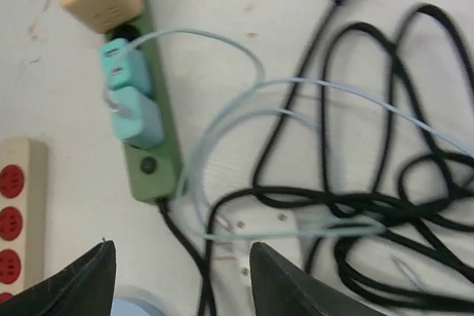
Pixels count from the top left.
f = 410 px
**Question:** With 12 o'clock as straight ahead, which is closer to the direction of the light-blue rectangular plug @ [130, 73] for a viewer in front of the camera looking back at it: 9 o'clock or 3 o'clock?
**Answer:** 3 o'clock

**Question:** In the camera image, which side of the light-blue rectangular plug, left or right, is the one farther from the gripper?
**Answer:** left

